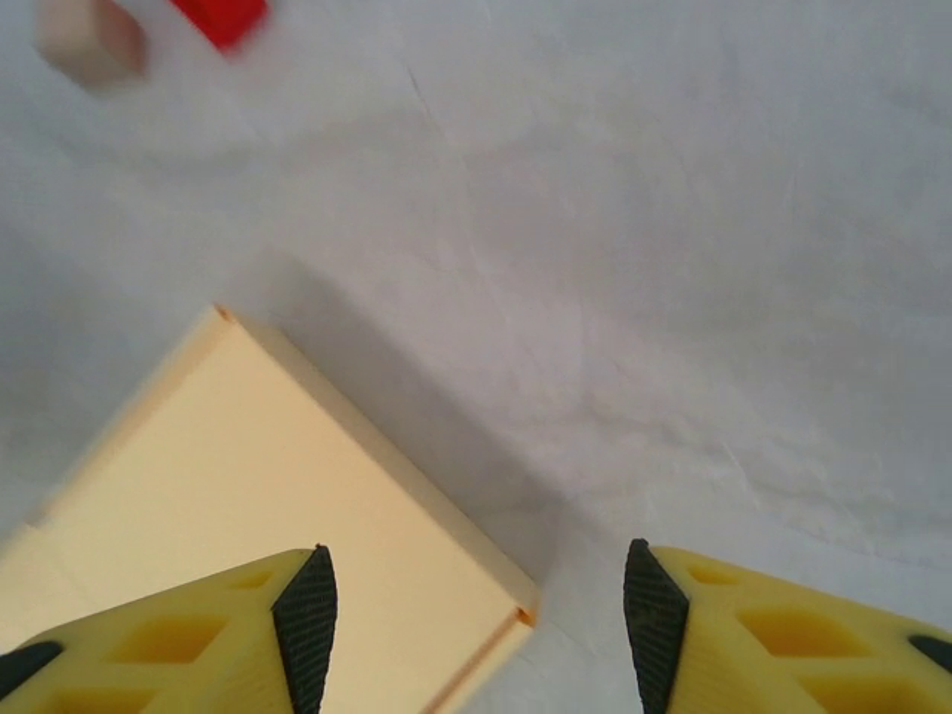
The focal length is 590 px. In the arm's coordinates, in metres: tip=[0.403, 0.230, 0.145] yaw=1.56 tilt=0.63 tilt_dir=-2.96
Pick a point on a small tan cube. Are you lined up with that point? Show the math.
Small tan cube: pixel (87, 37)
Going straight down, the gripper lands at: (525, 505)
Gap right in the picture ≈ -0.181 m
Gap up in the picture ≈ 0.198 m
Picture right, in the arm's axes = (cos(yaw), sin(yaw)) = (cos(1.56), sin(1.56)) = (0.011, 1.000)
Picture up, in the arm's axes = (-sin(yaw), cos(yaw)) = (-1.000, 0.011)
Move = gap right × picture right + gap up × picture up = -0.181 × (0.011, 1.000) + 0.198 × (-1.000, 0.011) = (-0.200, -0.179) m
Goal = tip + move = (0.403, 0.230) + (-0.200, -0.179) = (0.203, 0.051) m
Length of the move = √((-0.200)² + (-0.179)²) = 0.268 m
Lined up (within 0.02 m)? 0.268 ≥ 0.02, so no
